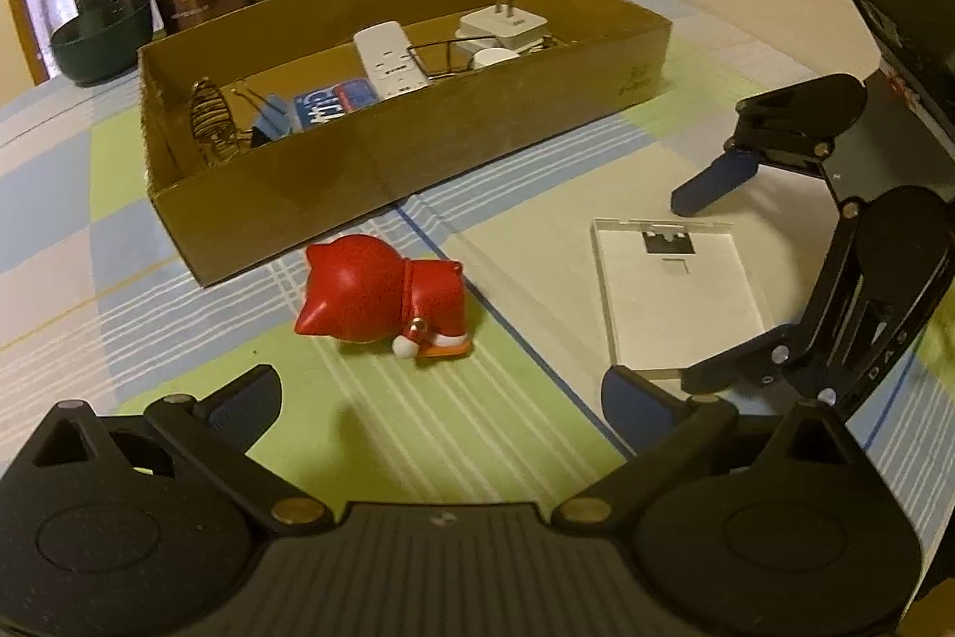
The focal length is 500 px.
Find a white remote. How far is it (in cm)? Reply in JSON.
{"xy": [389, 59], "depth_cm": 33.9}
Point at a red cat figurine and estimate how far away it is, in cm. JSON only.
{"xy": [383, 306], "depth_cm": 18.9}
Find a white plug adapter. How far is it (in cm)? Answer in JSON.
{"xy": [502, 26], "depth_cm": 35.3}
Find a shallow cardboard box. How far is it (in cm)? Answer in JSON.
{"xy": [402, 141], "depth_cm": 23.8}
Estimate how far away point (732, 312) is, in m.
0.211
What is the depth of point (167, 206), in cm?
18.7
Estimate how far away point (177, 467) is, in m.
0.070
